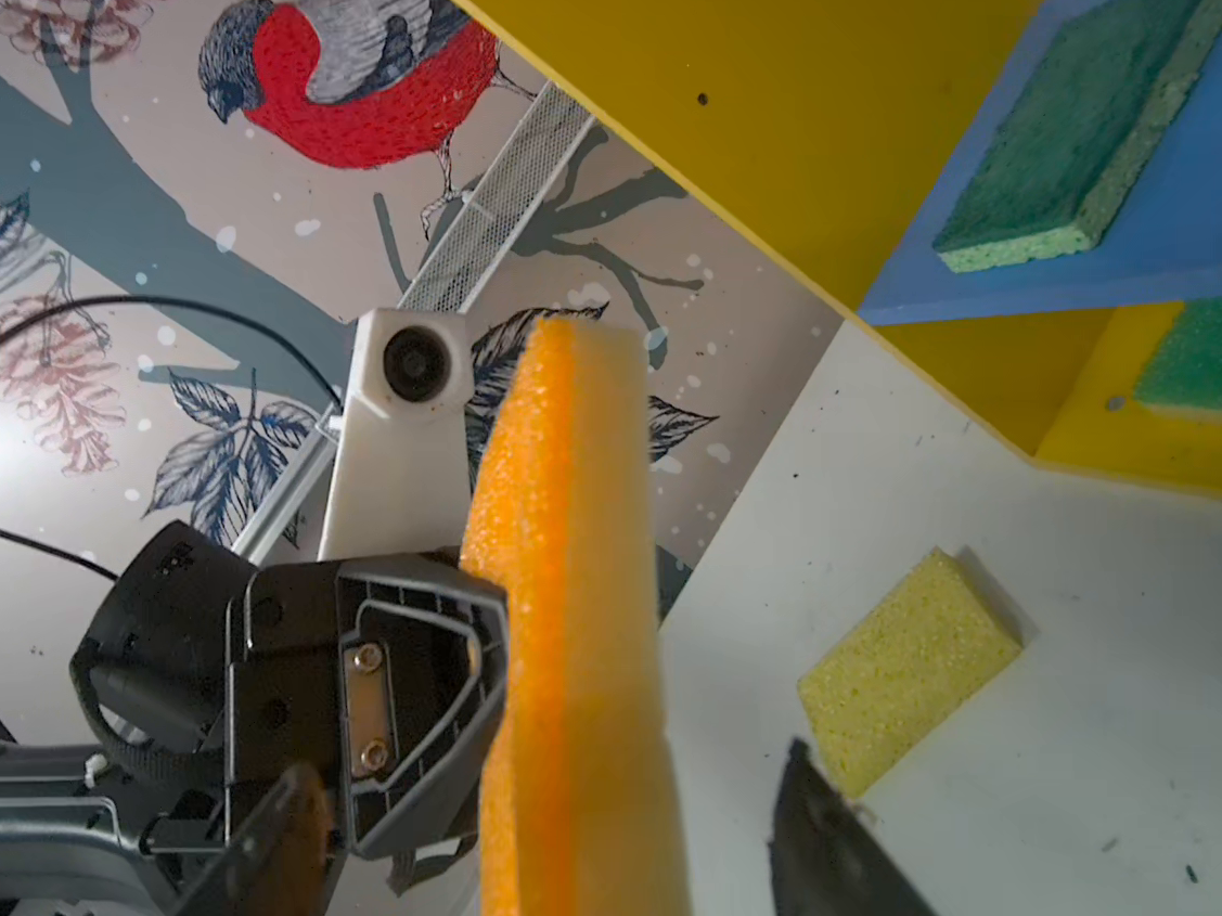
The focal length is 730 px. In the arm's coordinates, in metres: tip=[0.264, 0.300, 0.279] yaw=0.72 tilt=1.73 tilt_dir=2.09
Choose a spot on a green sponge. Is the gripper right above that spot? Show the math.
Green sponge: at (1119, 71)
Spot straight below the gripper: below the picture
Gap right in the picture ≈ 0.226 m
Gap up in the picture ≈ 0.201 m
Picture right, in the arm's axes = (cos(yaw), sin(yaw)) = (cos(0.72), sin(0.72)) = (0.752, 0.659)
Picture up, in the arm's axes = (-sin(yaw), cos(yaw)) = (-0.659, 0.752)
Move = gap right × picture right + gap up × picture up = 0.226 × (0.752, 0.659) + 0.201 × (-0.659, 0.752) = (0.037, 0.300) m
Goal = tip + move = (0.264, 0.300) + (0.037, 0.300) = (0.301, 0.600) m
Distance to move = √(0.037² + 0.300²) = 0.302 m
Lined up (within 0.02 m)? 0.302 ≥ 0.02, so no
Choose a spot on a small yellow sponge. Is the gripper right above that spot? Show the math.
Small yellow sponge: at (931, 644)
Spot straight below the gripper: below the picture
Gap right in the picture ≈ 0.024 m
Gap up in the picture ≈ 0.268 m
Picture right, in the arm's axes = (cos(yaw), sin(yaw)) = (cos(0.72), sin(0.72)) = (0.752, 0.659)
Picture up, in the arm's axes = (-sin(yaw), cos(yaw)) = (-0.659, 0.752)
Move = gap right × picture right + gap up × picture up = 0.024 × (0.752, 0.659) + 0.268 × (-0.659, 0.752) = (-0.159, 0.217) m
Goal = tip + move = (0.264, 0.300) + (-0.159, 0.217) = (0.105, 0.517) m
Distance to move = √((-0.159)² + 0.217²) = 0.269 m
Lined up (within 0.02 m)? 0.269 ≥ 0.02, so no
